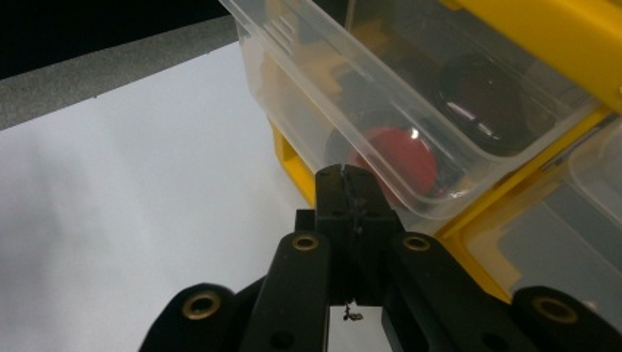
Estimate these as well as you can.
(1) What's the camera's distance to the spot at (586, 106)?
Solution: 0.065 m
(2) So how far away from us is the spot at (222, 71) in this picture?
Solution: 0.344 m
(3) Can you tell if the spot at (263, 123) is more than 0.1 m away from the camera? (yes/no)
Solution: Yes
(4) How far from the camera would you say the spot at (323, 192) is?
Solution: 0.098 m
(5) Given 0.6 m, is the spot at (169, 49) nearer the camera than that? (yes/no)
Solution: No
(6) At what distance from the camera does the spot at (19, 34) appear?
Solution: 0.955 m
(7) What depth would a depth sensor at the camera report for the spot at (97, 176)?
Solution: 0.279 m
